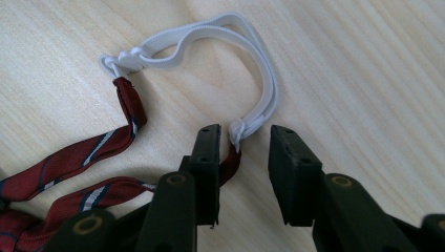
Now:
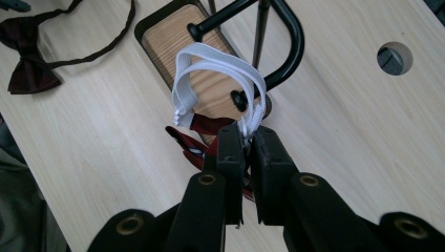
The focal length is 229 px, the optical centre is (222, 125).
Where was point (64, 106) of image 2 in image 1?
out of view
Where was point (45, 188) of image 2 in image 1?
out of view
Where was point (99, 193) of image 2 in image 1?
out of view
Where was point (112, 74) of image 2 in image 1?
out of view
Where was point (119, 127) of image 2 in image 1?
out of view
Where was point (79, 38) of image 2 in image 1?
out of view
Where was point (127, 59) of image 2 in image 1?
out of view
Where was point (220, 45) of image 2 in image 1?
out of view
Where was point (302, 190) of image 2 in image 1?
on the gripper
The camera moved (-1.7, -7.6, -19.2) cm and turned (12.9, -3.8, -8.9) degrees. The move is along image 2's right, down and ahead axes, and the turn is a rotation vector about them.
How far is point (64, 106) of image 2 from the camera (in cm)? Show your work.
In image 1: out of view, so can't triangulate
Depth by eye ≈ 32.5 cm
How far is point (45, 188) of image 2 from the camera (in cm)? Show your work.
In image 1: out of view, so can't triangulate
Depth by eye ≈ 31.3 cm
